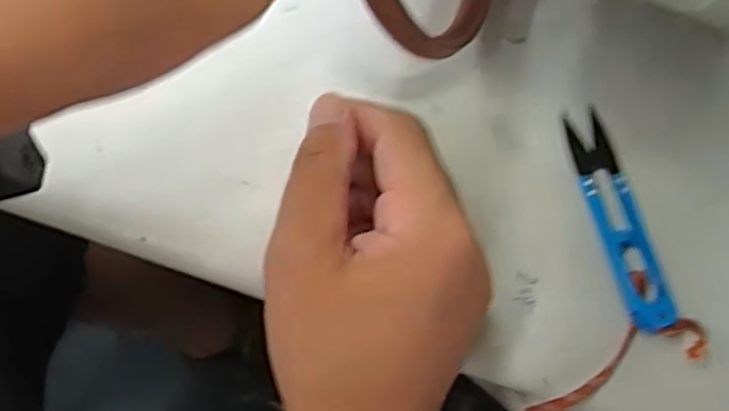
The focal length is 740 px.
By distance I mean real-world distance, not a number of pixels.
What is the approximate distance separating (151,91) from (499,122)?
156 mm

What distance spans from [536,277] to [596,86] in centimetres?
9.8

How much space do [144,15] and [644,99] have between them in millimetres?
239

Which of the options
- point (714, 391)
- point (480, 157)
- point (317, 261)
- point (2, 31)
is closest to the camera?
point (2, 31)

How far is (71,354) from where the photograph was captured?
101.4 centimetres

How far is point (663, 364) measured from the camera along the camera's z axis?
11.42 inches

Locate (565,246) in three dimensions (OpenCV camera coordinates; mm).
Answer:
(83, 17, 303)

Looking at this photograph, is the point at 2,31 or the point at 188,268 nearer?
the point at 2,31

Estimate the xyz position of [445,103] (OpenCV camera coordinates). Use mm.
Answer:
(36, -46, 333)

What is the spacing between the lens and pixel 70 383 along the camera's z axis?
102.5 cm

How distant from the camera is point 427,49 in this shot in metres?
0.302

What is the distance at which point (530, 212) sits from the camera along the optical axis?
31.1 centimetres

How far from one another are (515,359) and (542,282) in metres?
0.033

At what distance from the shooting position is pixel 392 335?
228mm

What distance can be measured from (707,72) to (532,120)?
0.089 meters

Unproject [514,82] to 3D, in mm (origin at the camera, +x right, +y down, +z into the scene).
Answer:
(68, -56, 336)

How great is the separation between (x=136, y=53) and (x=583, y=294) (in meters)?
0.193

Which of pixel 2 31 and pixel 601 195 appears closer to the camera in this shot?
pixel 2 31

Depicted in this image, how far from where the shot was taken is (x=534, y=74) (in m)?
0.338

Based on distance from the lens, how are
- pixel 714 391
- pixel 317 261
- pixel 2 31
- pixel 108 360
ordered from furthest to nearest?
1. pixel 108 360
2. pixel 714 391
3. pixel 317 261
4. pixel 2 31

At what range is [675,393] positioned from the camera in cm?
28.9

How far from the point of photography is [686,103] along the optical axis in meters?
0.338

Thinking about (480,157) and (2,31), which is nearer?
(2,31)
